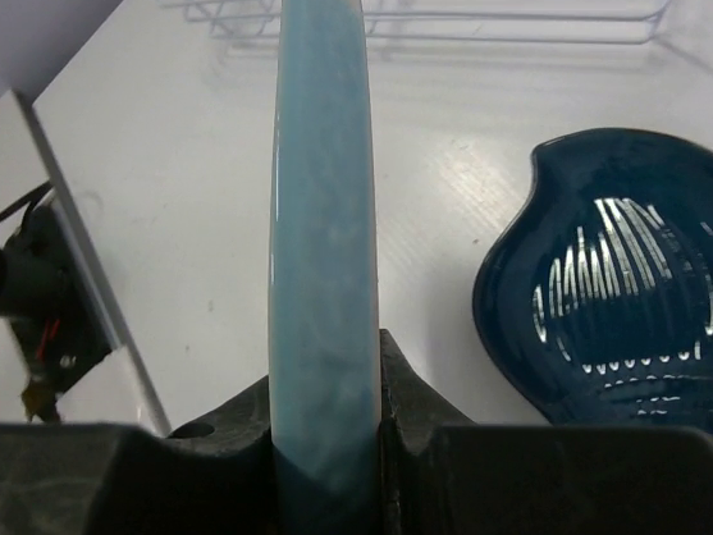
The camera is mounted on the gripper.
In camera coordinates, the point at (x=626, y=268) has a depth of 26.7 centimetres.
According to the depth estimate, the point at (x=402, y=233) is 35.9 centimetres from the camera.
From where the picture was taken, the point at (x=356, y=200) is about 7.8 centimetres away.
